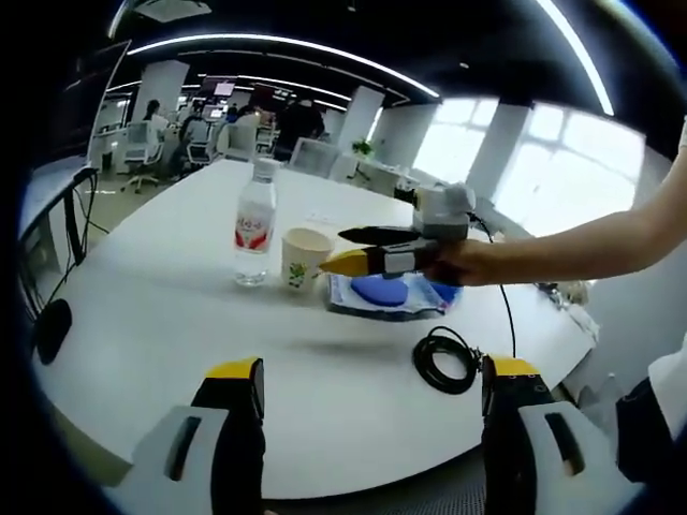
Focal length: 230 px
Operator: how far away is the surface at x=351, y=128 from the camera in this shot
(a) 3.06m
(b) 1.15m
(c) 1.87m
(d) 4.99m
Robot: d
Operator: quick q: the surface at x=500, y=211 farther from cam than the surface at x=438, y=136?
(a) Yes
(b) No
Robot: b
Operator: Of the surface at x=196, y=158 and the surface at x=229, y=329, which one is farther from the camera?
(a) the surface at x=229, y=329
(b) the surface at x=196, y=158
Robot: b
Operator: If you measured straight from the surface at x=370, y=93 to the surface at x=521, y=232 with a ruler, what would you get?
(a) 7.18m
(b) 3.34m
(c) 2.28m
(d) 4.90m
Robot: d
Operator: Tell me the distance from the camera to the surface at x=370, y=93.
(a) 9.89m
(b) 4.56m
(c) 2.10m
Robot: b
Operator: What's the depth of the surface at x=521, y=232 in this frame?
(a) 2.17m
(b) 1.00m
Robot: a
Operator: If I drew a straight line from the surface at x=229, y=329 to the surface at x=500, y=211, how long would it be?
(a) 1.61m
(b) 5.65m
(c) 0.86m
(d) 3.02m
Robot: d
